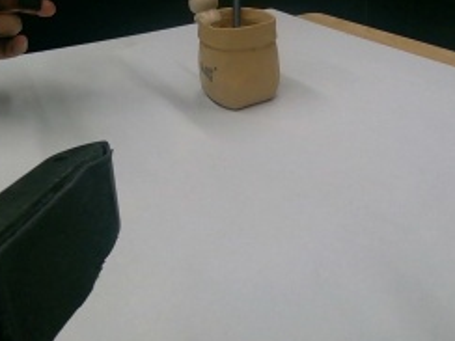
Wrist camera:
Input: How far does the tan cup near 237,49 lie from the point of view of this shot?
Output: 34.9 centimetres.
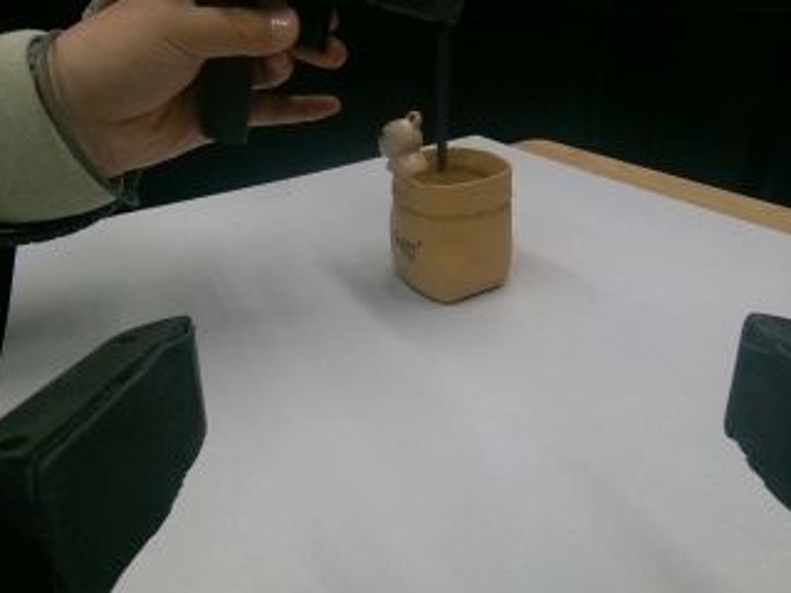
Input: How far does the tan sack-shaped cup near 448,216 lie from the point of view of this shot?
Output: 30.4 centimetres.
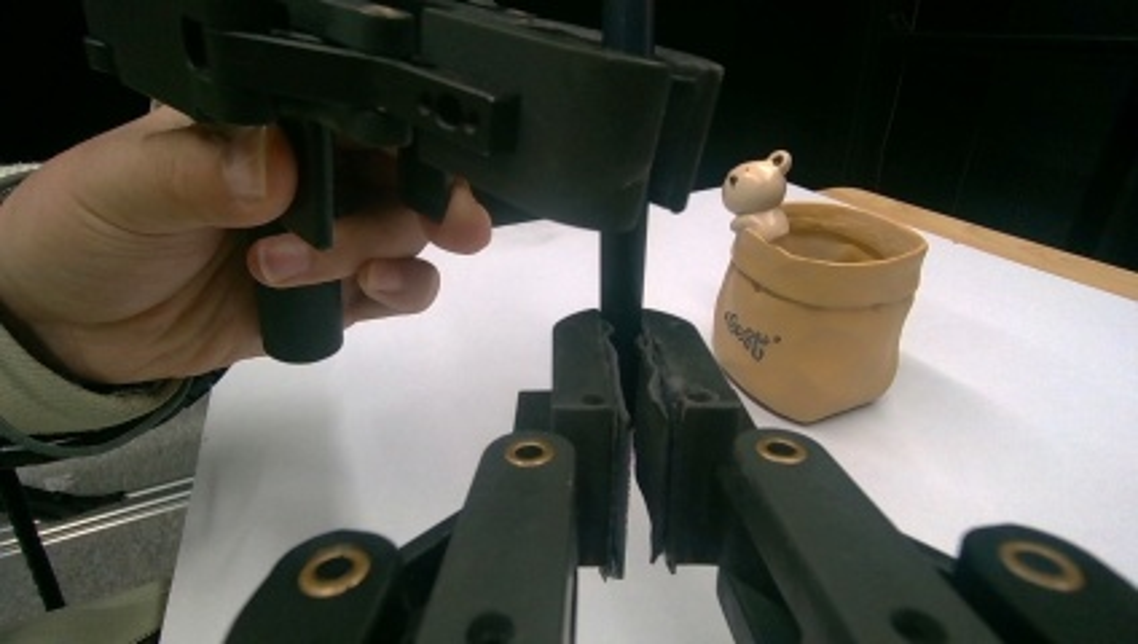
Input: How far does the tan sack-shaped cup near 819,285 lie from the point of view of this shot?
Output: 22.3 centimetres.
